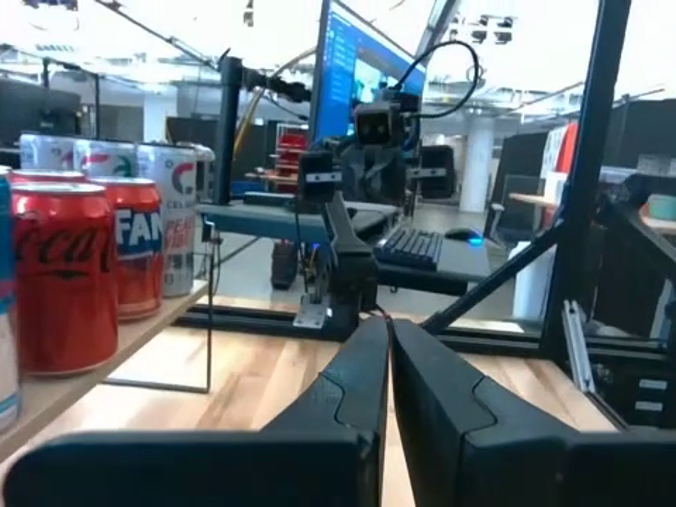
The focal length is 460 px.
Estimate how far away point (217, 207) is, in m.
1.242
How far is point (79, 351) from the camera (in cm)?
29.5
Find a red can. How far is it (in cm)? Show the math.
Position in the image: (64, 213)
Endpoints: (62, 184), (69, 372)
Size in the image = √((69 − 62)² + (372 − 184)²) = 188 px
True size ≈ 12.1 cm
Distance from the camera = focal length × true size / size in the image = 460 × 12.1 / 188 = 29.6 cm
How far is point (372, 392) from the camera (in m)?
0.069
